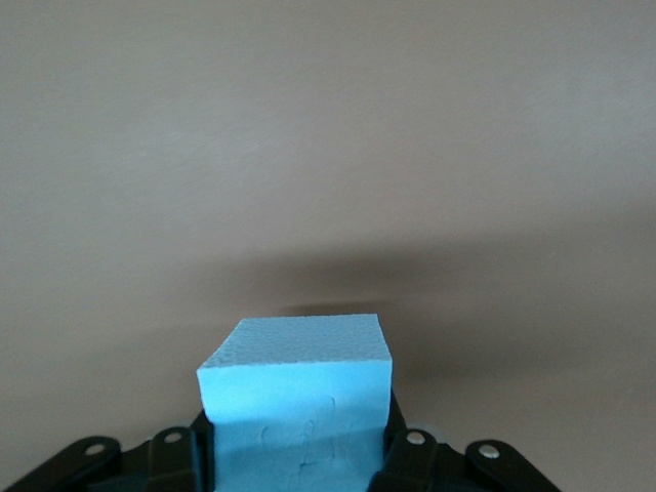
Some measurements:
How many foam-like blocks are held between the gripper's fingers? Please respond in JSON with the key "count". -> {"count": 1}
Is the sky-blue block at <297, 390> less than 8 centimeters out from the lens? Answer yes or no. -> No
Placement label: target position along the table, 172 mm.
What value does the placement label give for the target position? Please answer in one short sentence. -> The label gives the target position as 172 mm.
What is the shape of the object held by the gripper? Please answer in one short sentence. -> The object is a rectangular block with flat faces.
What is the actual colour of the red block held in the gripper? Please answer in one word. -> Blue
